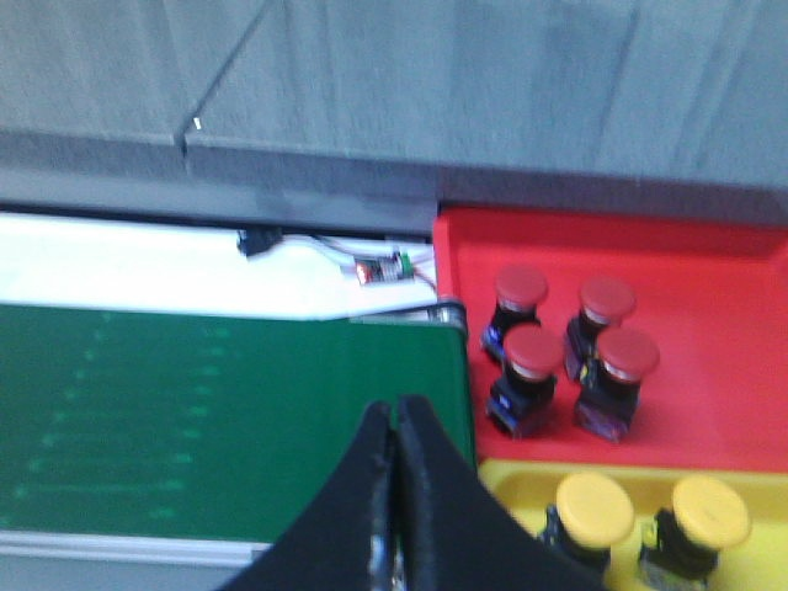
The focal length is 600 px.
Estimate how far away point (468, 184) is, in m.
0.52
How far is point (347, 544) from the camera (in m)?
0.07
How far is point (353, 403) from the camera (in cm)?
34.8
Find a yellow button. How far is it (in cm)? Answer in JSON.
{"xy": [595, 507], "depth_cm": 29.8}
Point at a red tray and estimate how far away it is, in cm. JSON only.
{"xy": [709, 282], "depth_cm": 53.6}
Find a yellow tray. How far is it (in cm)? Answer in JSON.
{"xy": [523, 486], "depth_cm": 37.0}
